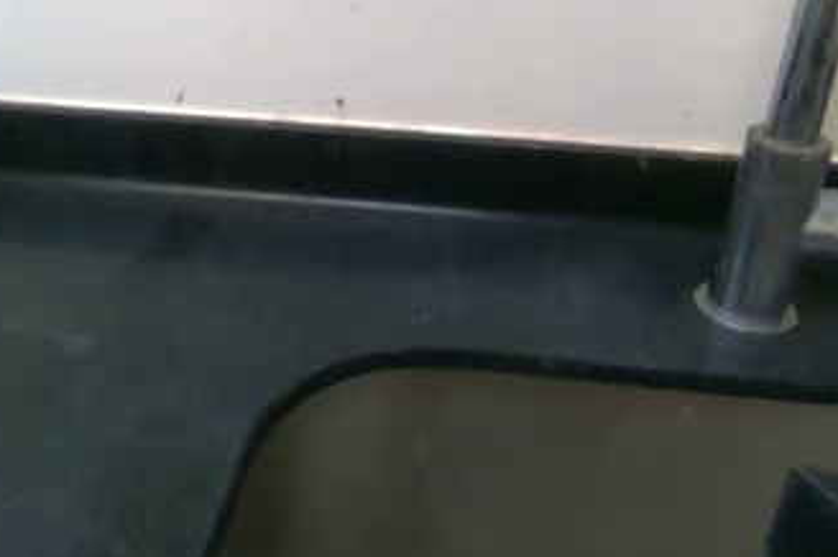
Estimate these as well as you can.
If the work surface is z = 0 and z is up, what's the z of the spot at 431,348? Its height is 0 millimeters.
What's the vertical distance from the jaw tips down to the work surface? The drop is 160 millimeters.
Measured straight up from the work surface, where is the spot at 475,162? Its height is 30 millimeters.
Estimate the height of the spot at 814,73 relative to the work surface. Its height is 120 millimeters.
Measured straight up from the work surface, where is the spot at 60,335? Its height is 0 millimeters.
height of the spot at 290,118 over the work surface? It's 45 millimeters up.
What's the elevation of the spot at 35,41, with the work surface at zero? Its height is 83 millimeters.
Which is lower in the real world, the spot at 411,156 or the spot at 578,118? The spot at 411,156 is lower.
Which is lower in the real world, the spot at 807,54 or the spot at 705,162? It's the spot at 705,162.
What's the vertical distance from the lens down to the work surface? It's 236 millimeters up.
